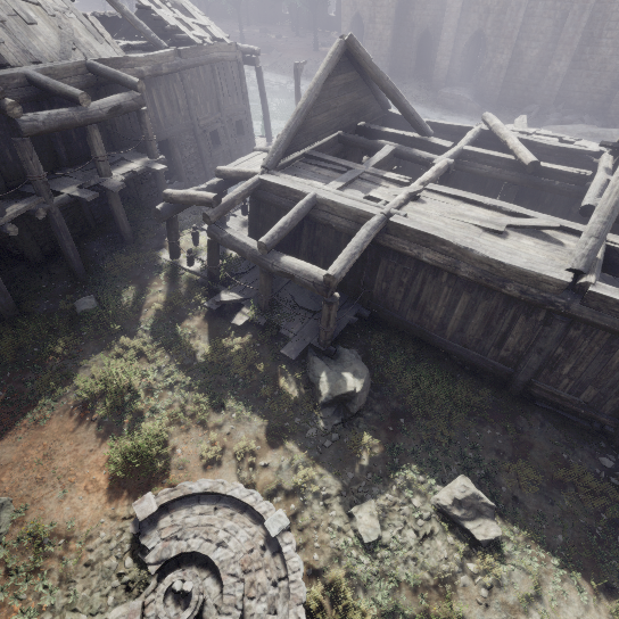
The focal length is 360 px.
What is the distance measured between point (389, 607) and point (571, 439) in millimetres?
5993

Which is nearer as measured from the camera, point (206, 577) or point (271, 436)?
point (206, 577)

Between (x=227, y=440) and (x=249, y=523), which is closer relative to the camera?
(x=249, y=523)

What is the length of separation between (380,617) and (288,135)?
12.7 m

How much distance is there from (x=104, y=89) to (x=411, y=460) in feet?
55.0

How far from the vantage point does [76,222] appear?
14.5 meters

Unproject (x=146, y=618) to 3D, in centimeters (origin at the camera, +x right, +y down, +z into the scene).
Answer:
(-274, 518, 611)

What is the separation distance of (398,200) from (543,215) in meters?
3.86

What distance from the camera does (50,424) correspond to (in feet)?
29.6

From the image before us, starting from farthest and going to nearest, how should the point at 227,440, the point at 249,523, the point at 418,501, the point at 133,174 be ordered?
the point at 133,174 → the point at 227,440 → the point at 418,501 → the point at 249,523

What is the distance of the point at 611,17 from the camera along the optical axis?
2475 cm

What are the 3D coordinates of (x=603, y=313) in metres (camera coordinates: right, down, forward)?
(6.23, 0.08, 7.79)

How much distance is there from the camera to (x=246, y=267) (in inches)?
515

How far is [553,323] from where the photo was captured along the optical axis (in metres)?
8.45

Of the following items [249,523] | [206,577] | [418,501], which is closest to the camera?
[206,577]

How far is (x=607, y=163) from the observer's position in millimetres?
12457

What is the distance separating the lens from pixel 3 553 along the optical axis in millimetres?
7113

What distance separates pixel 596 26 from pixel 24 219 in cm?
3653

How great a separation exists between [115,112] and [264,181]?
19.8ft

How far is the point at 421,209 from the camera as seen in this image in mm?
10297

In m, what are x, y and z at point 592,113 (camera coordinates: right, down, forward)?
(21.63, -15.04, 28.02)

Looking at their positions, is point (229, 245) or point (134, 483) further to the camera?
point (229, 245)

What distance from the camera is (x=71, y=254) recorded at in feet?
40.3
